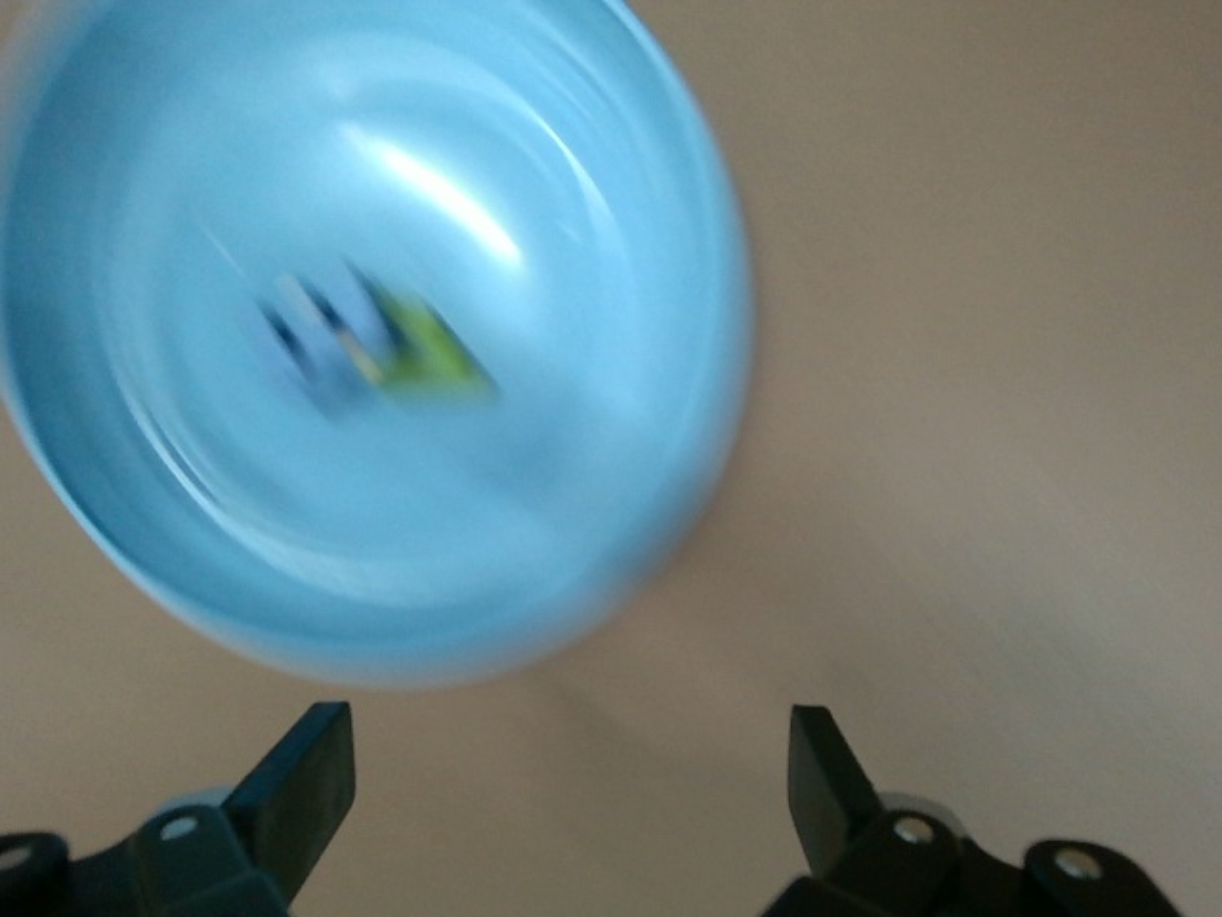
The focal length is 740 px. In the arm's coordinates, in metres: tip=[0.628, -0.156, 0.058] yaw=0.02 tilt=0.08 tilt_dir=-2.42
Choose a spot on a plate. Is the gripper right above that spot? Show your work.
Plate: pixel (573, 497)
Spot straight below the gripper: (594, 644)
Gap right in the image ~ -0.004 m
Gap up in the image ~ 0.047 m
Image right, in the arm's axes = (cos(yaw), sin(yaw)) = (cos(0.02), sin(0.02)) = (1.000, 0.020)
Image up, in the arm's axes = (-sin(yaw), cos(yaw)) = (-0.020, 1.000)
Move = gap right * image right + gap up * image up = -0.004 * (1.000, 0.020) + 0.047 * (-0.020, 1.000) = (-0.005, 0.047) m
Target = tip + move = (0.628, -0.156) + (-0.005, 0.047) = (0.623, -0.109) m
Distance to move = sqrt((-0.005)**2 + 0.047**2) = 0.047 m
Lined up (within 0.02 m)? 0.047 >= 0.02, so no
